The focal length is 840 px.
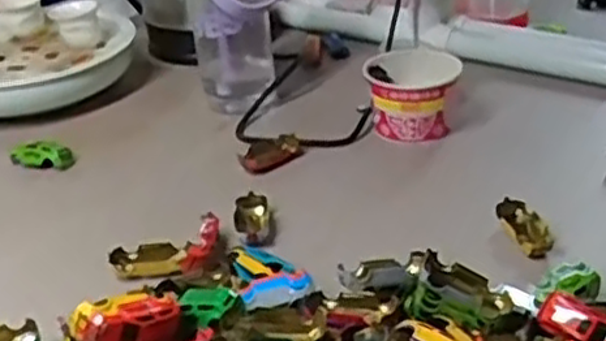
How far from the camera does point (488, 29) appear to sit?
2.979ft

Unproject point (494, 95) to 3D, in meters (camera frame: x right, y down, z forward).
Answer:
(0.199, -0.078, 0.868)

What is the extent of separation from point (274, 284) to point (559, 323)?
20.0 centimetres

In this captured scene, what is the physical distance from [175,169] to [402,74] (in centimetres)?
24.2

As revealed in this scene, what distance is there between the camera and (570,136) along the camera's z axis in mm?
779

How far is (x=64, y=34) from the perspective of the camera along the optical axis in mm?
1003

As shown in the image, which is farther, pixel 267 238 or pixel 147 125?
pixel 147 125

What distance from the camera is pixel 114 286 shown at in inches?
25.76

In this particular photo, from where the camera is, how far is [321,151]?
82.6 cm

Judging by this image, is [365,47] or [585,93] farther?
[365,47]

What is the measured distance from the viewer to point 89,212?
0.766 meters

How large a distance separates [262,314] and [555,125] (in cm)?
38.1

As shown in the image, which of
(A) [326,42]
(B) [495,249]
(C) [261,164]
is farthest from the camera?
(A) [326,42]

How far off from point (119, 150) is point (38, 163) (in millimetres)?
77

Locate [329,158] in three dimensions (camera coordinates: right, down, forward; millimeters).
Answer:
(26, -12, 830)

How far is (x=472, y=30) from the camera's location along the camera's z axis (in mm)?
931

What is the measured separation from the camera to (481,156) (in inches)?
31.70

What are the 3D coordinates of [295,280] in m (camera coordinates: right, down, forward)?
(-0.006, 0.079, 0.609)

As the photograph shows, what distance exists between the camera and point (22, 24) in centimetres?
104.0

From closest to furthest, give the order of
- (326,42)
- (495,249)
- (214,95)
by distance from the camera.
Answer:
(495,249) → (214,95) → (326,42)

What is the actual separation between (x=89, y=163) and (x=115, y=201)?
0.262 feet

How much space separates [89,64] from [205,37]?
0.172 m

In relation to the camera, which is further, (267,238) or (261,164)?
(261,164)
